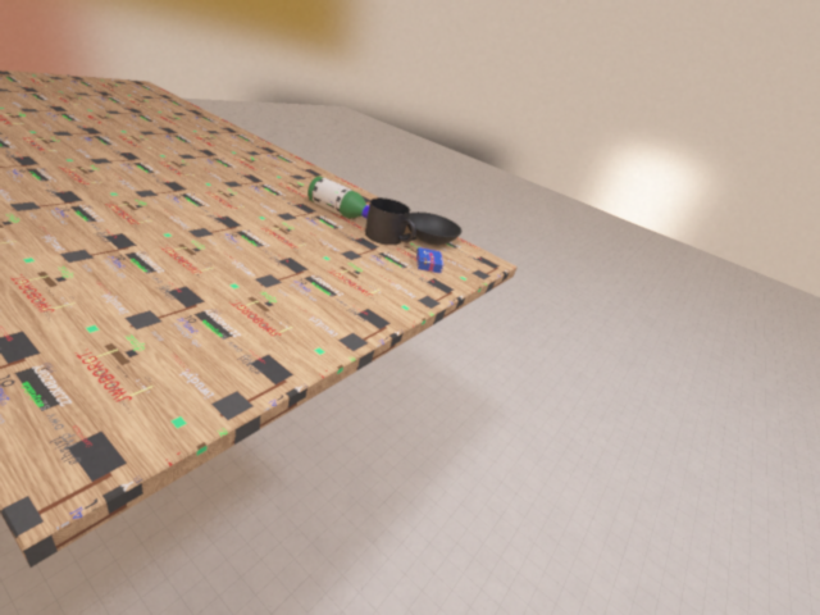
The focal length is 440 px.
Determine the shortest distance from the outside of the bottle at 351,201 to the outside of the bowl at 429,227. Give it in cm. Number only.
7
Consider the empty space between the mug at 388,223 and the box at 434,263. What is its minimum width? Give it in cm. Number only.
2
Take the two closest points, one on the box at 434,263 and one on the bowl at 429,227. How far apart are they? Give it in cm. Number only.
4
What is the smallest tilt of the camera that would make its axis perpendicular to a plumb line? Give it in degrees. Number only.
31
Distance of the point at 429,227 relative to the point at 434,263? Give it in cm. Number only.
21
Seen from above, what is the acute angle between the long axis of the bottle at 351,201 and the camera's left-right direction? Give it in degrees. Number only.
31
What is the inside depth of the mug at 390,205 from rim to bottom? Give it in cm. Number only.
7
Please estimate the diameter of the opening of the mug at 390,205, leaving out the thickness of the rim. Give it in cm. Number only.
9
